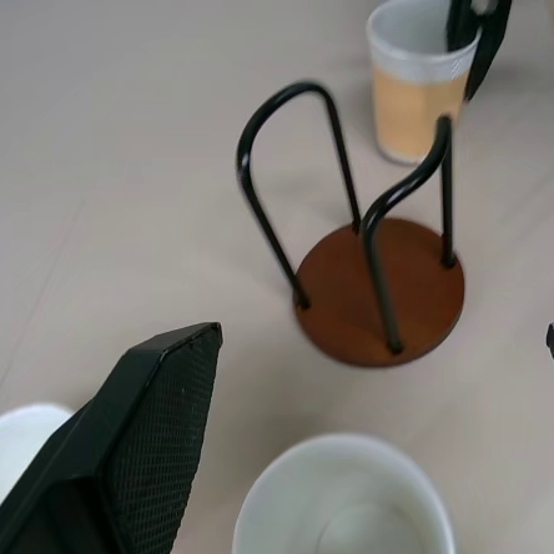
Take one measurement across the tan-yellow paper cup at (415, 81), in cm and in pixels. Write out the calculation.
Actual span ≈ 5.5 cm
Edge pixels: (373, 81), (466, 81)
Apparent span = 466 - 373 = 93 px
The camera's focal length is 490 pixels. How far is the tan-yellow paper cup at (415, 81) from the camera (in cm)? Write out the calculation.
Depth = focal length * actual span / apparent span = 490 * 5.5 / 93 = 29.0 cm
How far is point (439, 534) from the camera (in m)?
0.16
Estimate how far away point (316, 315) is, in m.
0.30
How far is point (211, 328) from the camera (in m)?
0.10
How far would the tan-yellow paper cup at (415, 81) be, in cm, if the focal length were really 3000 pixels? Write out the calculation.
Depth = focal length * actual span / apparent span = 3000 * 5.5 / 93 = 177.4 cm
